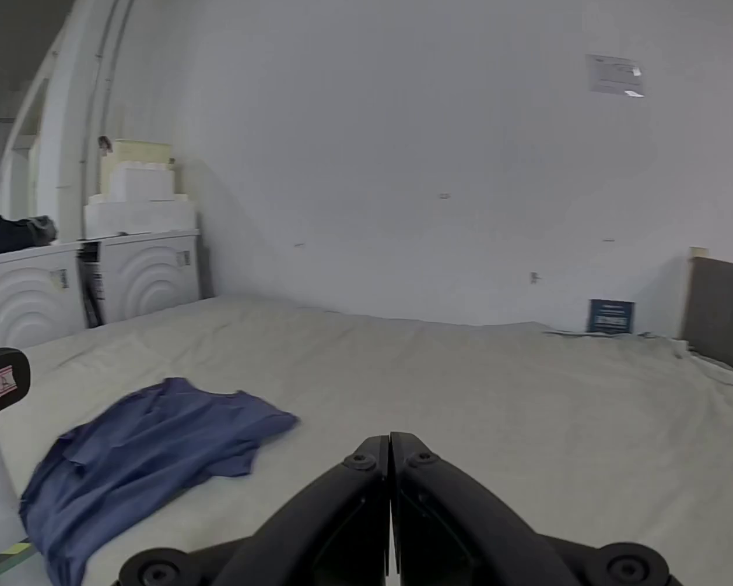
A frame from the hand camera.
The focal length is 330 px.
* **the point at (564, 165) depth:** 959 mm.
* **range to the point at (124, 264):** 1192 mm.
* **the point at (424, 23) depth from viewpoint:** 1042 mm.
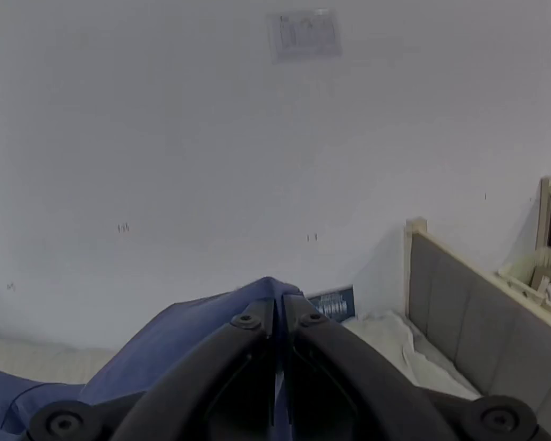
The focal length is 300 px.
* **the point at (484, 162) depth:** 973 mm.
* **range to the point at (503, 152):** 973 mm.
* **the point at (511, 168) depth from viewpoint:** 999 mm.
